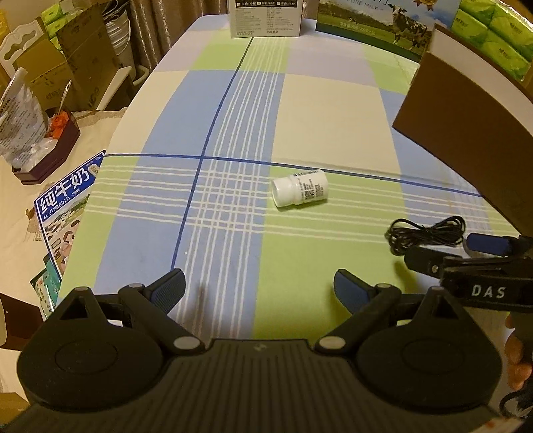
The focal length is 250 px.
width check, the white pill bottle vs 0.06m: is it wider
No

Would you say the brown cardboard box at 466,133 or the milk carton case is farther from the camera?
The milk carton case

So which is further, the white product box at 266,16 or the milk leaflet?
The milk leaflet

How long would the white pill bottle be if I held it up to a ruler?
Approximately 0.050m

